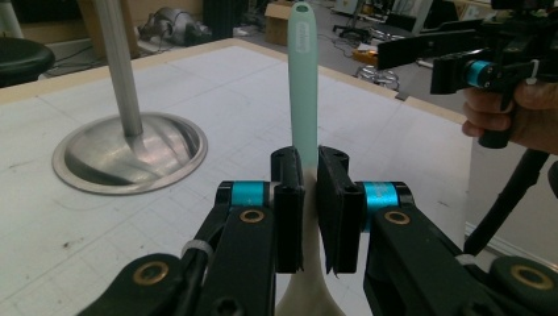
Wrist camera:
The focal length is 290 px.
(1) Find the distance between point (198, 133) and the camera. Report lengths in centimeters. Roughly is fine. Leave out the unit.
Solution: 34
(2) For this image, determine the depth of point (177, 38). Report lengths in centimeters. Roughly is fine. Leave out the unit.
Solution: 233
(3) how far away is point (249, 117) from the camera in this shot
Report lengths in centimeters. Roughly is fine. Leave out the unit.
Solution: 39
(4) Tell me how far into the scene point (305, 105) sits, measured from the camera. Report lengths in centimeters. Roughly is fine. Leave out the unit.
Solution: 11
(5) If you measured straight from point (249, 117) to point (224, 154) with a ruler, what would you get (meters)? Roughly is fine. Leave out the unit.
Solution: 0.09
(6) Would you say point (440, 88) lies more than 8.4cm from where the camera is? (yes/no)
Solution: Yes
